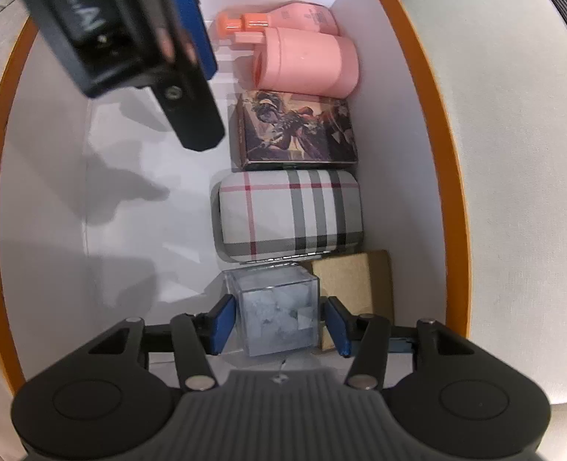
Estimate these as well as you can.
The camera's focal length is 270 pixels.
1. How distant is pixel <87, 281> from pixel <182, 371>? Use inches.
5.0 in
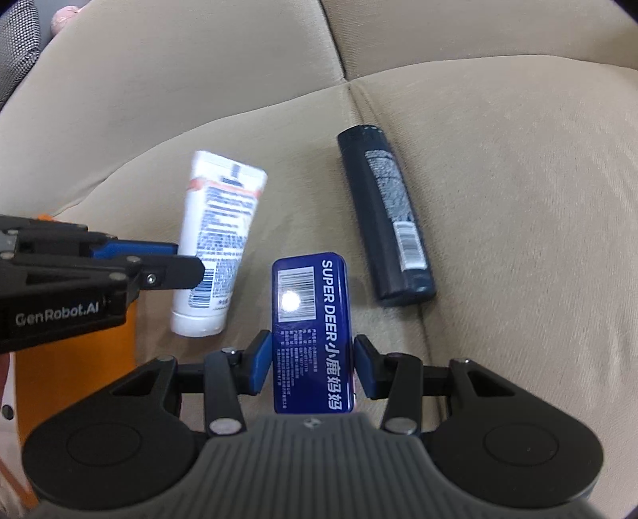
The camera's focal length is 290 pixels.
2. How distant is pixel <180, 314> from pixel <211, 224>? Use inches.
2.4 in
